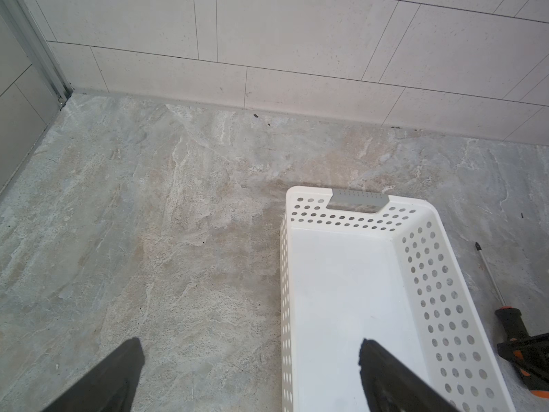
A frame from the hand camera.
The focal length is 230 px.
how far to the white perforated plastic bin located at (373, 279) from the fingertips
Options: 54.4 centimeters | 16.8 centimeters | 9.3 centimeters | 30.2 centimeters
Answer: 30.2 centimeters
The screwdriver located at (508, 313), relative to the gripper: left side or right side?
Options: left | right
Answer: right
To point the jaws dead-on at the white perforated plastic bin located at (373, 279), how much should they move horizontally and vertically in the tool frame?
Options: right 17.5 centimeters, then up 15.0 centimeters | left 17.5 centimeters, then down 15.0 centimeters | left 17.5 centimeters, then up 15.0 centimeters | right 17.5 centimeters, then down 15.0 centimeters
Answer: right 17.5 centimeters, then down 15.0 centimeters
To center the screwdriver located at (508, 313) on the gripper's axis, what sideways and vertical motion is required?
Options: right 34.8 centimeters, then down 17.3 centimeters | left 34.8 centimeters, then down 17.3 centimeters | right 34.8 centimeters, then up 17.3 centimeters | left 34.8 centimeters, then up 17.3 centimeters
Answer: right 34.8 centimeters, then down 17.3 centimeters
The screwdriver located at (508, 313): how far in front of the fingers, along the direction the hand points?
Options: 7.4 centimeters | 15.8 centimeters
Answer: 15.8 centimeters
